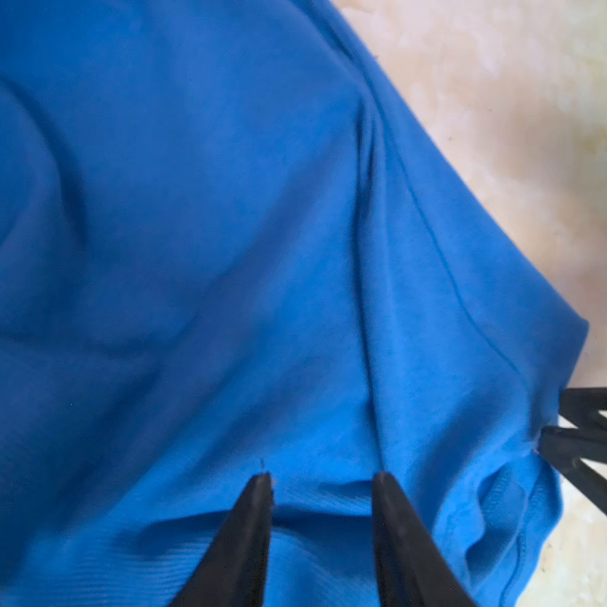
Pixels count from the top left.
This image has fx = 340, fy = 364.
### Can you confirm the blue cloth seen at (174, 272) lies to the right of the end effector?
nope

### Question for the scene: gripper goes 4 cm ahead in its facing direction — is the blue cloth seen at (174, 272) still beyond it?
yep

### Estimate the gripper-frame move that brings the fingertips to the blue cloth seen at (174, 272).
left by 5.7 cm, then up by 3.5 cm, then forward by 6.8 cm

